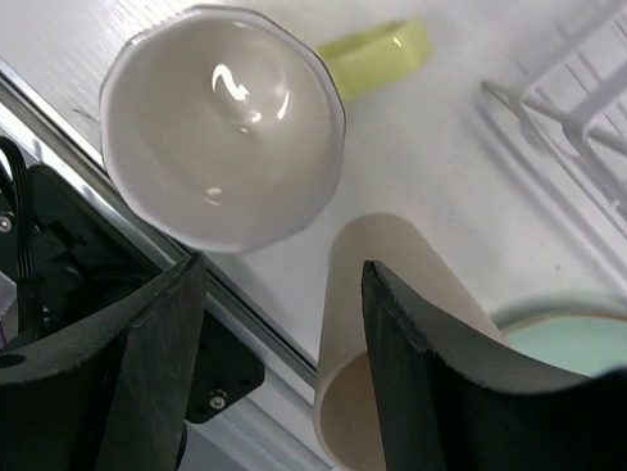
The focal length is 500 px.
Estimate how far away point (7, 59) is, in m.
0.264
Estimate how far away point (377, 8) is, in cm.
25.6
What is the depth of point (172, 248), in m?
0.311
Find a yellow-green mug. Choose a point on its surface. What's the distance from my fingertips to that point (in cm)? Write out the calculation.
Where the fingertips would meet: pixel (282, 268), depth ≈ 14.9 cm
Yellow-green mug: pixel (221, 141), depth ≈ 28.0 cm
Forward = object depth - fingertip depth = 28.0 - 14.9 = 13.1 cm
Right of the fingertips ≈ -3.9 cm
Down from the fingertips ≈ -5.5 cm
Distance = √(forward² + right² + down²) = √(13.1² + (-3.9)² + (-5.5)²) = 14.7 cm
